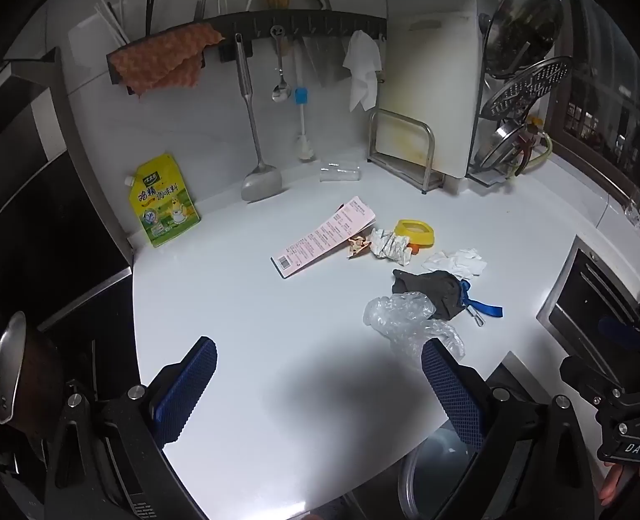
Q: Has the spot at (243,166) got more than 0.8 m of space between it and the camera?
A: nope
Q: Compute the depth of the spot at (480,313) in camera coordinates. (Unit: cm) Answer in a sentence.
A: The estimated depth of the spot at (480,313) from the camera is 32.6 cm.
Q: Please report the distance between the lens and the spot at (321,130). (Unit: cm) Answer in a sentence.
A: The depth of the spot at (321,130) is 57.4 cm.
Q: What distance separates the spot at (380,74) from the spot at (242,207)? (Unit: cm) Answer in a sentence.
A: The real-world distance between the spot at (380,74) and the spot at (242,207) is approximately 47.6 cm.
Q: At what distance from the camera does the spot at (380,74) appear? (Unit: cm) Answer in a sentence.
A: Relative to the camera, the spot at (380,74) sits at a depth of 49.7 cm.
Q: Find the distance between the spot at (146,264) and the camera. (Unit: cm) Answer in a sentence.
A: The distance between the lens and the spot at (146,264) is 44.2 cm.
